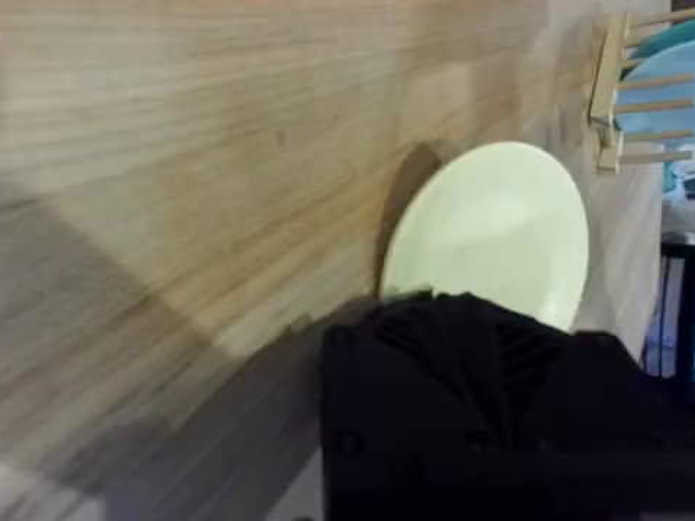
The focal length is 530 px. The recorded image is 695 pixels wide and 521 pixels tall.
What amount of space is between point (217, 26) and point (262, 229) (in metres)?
0.052

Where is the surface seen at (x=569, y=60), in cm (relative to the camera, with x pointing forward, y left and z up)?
(40.3, -16.3, 14.8)

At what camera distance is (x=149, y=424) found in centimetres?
11.8

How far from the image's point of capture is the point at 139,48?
0.362 ft

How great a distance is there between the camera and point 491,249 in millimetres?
211

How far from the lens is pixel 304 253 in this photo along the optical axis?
0.161 meters

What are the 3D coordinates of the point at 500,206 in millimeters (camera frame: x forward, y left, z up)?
(209, -59, 21)

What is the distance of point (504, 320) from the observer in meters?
0.177

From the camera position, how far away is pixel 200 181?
0.126m

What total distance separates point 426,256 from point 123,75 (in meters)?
0.123

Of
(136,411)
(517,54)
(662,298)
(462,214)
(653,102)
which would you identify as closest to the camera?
(136,411)

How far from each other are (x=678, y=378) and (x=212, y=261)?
1715 mm

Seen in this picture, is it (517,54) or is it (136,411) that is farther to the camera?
(517,54)

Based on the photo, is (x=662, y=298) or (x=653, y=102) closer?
(x=653, y=102)

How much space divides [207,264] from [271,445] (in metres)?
0.060

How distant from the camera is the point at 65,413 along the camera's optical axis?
0.333 feet

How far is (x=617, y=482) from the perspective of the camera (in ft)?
0.354

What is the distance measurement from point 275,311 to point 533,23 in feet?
0.895

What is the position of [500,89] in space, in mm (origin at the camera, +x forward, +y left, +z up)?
(291, -81, 92)

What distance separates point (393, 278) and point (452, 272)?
0.024 metres

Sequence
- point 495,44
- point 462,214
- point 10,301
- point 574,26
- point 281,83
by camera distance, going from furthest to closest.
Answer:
point 574,26 > point 495,44 > point 462,214 > point 281,83 > point 10,301

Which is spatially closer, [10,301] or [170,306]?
[10,301]

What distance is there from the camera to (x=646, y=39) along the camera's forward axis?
0.470 metres
